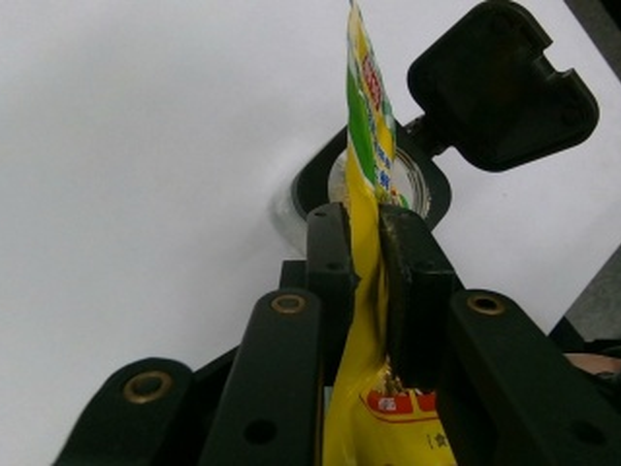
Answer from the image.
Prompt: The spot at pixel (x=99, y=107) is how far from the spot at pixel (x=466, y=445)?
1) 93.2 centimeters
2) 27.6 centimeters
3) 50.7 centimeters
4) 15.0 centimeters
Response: 2) 27.6 centimeters

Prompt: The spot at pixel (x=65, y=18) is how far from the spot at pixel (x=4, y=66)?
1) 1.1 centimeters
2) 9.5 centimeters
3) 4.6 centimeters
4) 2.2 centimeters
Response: 3) 4.6 centimeters

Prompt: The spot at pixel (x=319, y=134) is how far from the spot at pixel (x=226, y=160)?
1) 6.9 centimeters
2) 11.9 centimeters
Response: 1) 6.9 centimeters

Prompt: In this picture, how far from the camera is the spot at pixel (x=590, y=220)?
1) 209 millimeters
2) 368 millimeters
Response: 2) 368 millimeters

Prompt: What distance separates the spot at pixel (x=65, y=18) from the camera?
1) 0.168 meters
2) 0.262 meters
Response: 2) 0.262 meters

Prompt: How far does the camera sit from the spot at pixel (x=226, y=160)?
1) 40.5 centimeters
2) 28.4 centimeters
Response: 2) 28.4 centimeters

